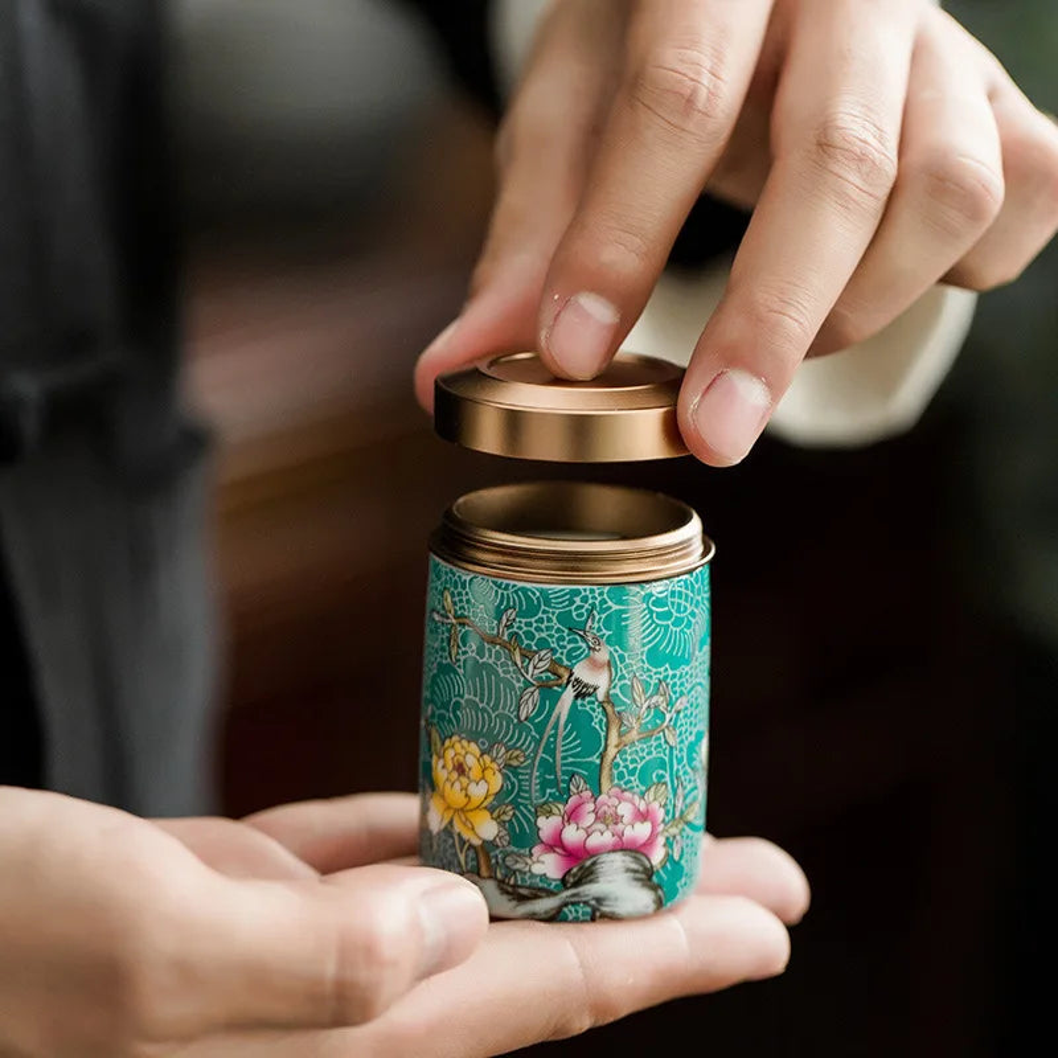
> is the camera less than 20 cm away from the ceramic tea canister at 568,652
Nope
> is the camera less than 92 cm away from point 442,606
Yep
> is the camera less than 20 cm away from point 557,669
Nope
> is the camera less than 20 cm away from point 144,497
Nope
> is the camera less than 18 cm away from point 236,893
Nope
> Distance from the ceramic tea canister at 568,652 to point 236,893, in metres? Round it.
Estimated: 0.08 m.
